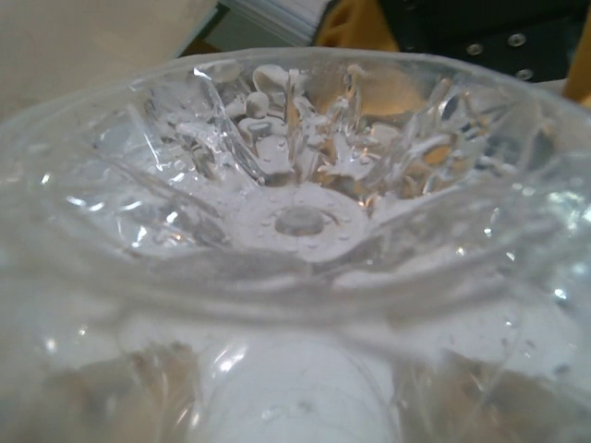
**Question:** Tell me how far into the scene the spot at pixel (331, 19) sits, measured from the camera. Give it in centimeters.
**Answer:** Somewhere near 14.1cm.

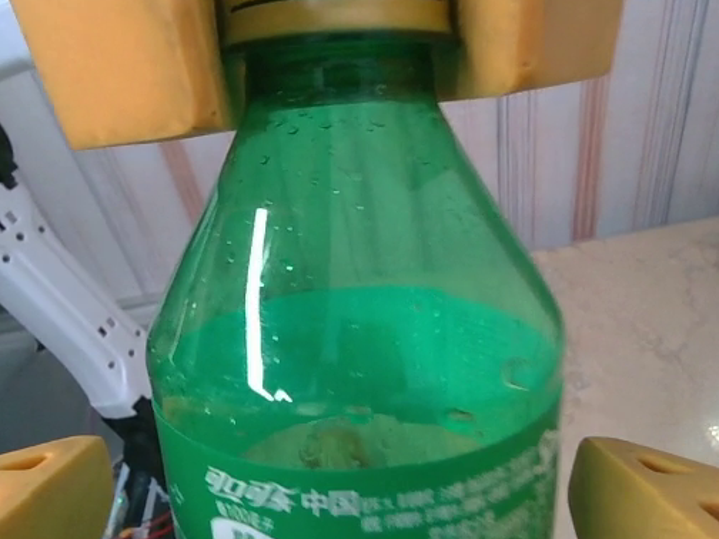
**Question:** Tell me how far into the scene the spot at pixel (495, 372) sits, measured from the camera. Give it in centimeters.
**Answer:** Somewhere near 7.0cm.

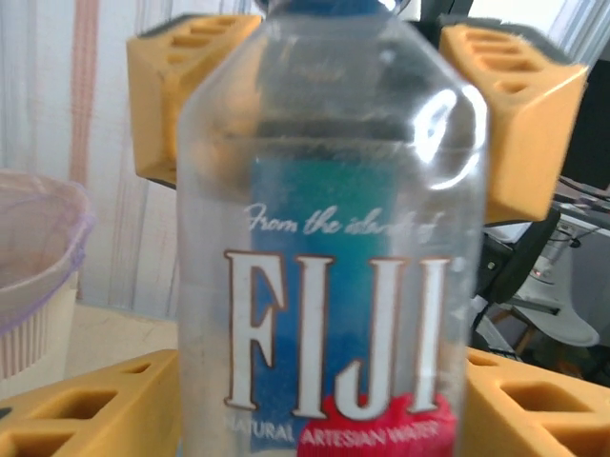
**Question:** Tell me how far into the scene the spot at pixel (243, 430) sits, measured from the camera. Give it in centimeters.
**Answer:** Somewhere near 6.0cm.

